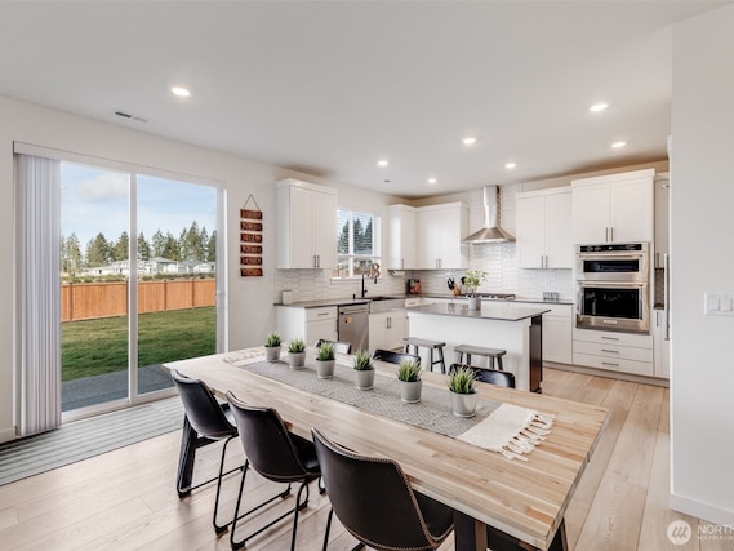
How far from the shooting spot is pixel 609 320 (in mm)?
4497

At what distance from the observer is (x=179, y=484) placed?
2.25 meters

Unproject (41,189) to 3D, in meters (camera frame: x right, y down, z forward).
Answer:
(-2.75, -0.73, 3.12)

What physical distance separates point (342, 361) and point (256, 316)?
253 centimetres

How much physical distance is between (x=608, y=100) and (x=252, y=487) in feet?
12.9

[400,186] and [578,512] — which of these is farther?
[400,186]

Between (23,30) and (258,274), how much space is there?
9.68 ft

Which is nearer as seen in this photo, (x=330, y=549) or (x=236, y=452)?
(x=330, y=549)

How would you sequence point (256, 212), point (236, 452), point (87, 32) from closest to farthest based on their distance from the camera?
point (87, 32)
point (236, 452)
point (256, 212)

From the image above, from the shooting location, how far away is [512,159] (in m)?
4.55

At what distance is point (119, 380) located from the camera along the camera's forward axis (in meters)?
4.27

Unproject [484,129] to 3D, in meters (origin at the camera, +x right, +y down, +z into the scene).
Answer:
(1.16, -1.44, 3.57)

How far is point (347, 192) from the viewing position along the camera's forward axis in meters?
5.95

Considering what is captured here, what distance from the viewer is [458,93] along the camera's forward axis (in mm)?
2820

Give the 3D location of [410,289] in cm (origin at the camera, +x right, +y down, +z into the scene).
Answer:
(86, 28, 706)

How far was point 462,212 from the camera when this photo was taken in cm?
632

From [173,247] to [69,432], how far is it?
1.95 m

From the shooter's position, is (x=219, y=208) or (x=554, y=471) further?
(x=219, y=208)

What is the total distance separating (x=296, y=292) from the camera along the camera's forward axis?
5.13 m

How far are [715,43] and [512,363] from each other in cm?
267

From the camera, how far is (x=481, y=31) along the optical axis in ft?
6.80

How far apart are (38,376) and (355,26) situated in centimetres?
366

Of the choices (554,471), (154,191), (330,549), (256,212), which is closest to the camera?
(554,471)
